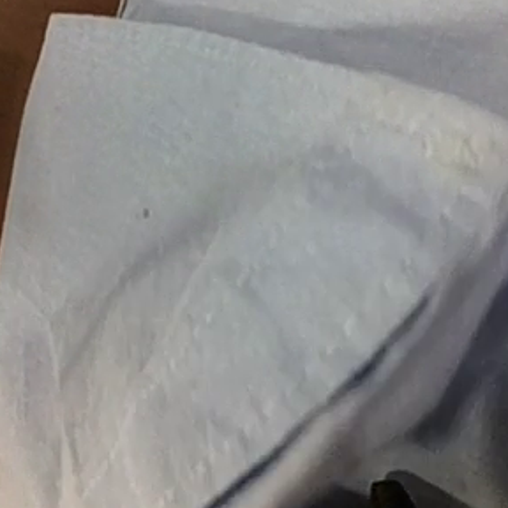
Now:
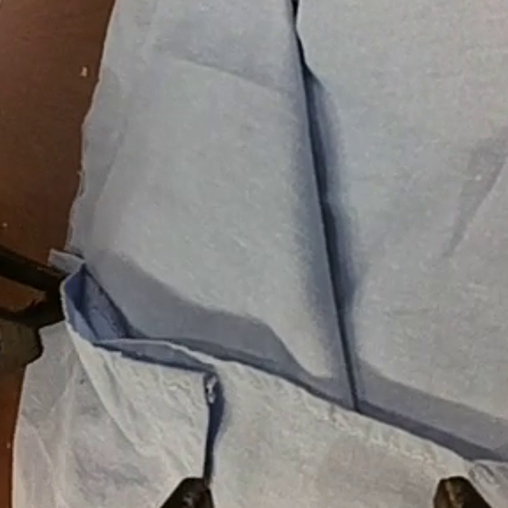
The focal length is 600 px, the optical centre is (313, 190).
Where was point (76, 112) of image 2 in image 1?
out of view
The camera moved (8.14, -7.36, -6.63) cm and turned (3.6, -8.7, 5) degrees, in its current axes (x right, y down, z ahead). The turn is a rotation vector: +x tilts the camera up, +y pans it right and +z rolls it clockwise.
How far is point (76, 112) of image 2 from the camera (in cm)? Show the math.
In image 1: out of view, so can't triangulate
Depth by eye ≈ 31.5 cm
